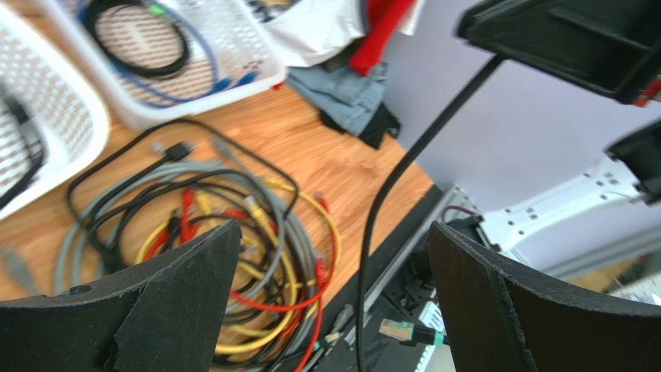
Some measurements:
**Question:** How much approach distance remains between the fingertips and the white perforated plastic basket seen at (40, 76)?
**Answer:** Approx. 225 millimeters

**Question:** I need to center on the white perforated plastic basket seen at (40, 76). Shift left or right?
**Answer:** Left

